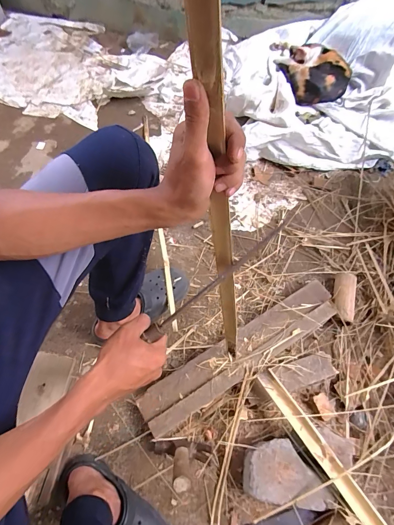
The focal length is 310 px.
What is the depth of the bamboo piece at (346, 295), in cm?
83.0
